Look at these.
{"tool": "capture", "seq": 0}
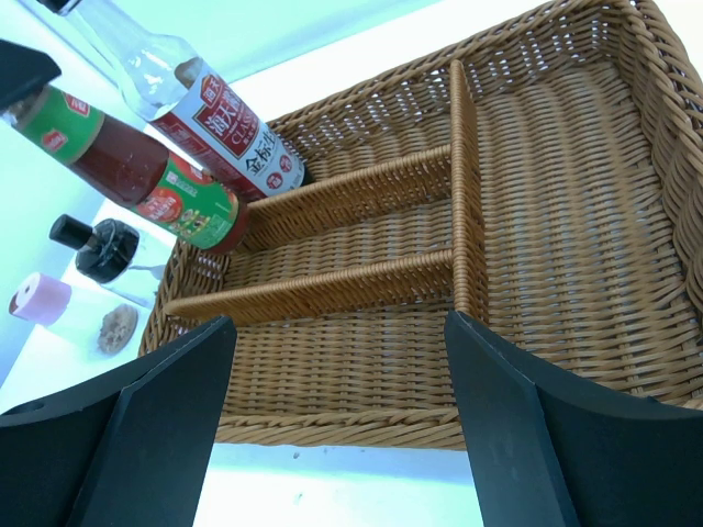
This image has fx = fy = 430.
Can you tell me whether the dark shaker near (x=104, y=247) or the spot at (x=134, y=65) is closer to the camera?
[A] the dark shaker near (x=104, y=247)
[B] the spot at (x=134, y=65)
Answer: B
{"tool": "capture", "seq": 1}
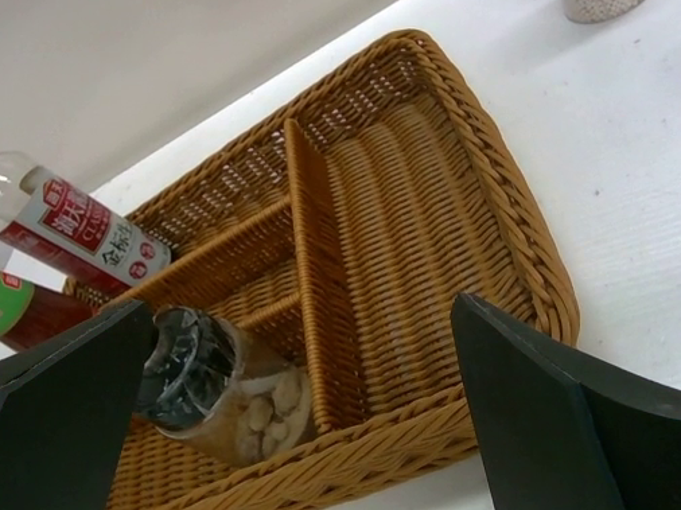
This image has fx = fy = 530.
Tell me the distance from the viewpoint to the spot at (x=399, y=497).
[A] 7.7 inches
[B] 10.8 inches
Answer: B
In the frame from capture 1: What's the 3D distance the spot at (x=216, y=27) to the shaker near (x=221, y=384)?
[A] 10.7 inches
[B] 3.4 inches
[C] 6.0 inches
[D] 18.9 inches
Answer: D
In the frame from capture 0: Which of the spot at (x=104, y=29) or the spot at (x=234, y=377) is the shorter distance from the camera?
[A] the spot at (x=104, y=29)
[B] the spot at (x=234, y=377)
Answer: A
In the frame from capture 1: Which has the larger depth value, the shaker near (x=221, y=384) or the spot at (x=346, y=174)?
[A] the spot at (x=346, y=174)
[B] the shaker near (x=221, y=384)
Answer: A
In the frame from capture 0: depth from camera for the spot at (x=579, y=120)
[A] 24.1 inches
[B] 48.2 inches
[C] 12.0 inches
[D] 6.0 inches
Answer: C
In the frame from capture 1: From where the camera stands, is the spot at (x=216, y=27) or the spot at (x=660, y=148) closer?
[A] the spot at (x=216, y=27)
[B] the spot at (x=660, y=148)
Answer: B
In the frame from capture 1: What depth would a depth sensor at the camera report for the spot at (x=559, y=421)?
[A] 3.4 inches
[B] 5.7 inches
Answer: A
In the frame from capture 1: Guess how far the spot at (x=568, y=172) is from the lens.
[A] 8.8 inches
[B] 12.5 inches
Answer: B
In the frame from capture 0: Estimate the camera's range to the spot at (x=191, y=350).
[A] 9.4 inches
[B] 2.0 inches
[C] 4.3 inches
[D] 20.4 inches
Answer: C
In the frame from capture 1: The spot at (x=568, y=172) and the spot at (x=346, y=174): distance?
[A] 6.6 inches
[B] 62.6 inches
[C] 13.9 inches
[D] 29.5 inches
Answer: A
